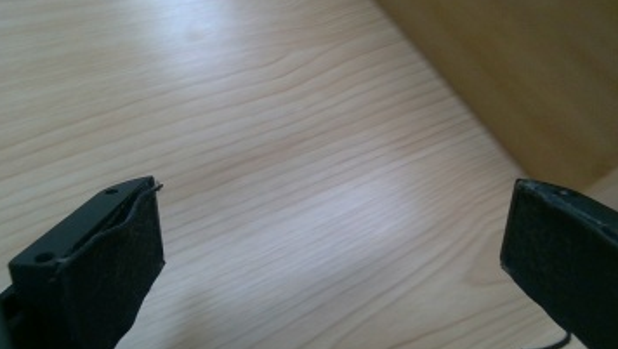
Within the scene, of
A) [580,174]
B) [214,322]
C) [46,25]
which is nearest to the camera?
[214,322]

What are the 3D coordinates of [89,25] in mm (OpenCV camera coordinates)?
(-110, -75, 185)

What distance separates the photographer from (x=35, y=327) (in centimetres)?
5.8

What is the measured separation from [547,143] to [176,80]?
0.160m

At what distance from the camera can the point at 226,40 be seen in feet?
0.625

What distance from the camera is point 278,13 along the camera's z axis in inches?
8.16

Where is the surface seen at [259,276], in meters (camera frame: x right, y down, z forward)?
(-0.017, 0.036, 0.129)

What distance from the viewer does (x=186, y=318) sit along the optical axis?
0.118m

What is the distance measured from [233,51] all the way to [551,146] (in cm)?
14.6

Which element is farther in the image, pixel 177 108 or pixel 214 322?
pixel 177 108

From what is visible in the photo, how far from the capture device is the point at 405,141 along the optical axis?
169 millimetres

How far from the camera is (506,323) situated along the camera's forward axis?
13.0 cm

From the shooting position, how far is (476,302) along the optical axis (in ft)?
0.436

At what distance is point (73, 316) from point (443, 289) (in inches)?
4.56

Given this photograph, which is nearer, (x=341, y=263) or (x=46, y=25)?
(x=341, y=263)

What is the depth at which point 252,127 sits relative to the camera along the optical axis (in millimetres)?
163

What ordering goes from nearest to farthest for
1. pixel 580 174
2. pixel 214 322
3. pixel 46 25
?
pixel 214 322 → pixel 580 174 → pixel 46 25

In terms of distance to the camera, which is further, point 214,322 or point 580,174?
point 580,174

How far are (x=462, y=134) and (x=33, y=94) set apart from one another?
0.190 metres

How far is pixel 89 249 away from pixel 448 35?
0.581 ft

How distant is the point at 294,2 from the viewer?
214 millimetres

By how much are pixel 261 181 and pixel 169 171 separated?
0.036 metres

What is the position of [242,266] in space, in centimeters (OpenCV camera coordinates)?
(-2.4, 3.2, 13.0)
